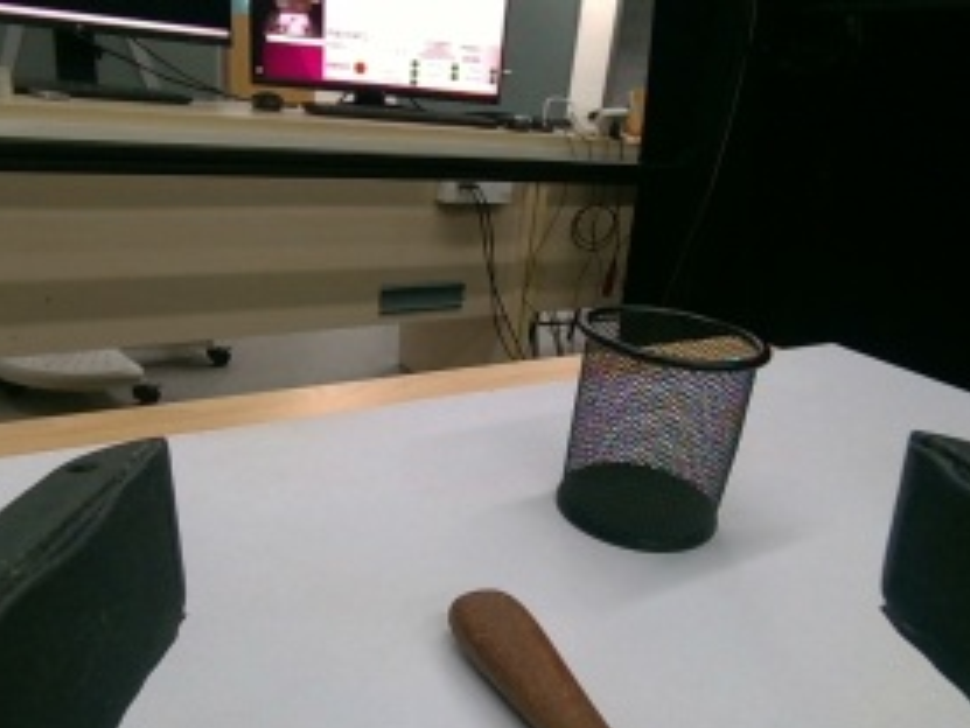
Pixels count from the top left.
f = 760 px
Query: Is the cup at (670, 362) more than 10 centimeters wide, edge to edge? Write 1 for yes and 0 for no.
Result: 0
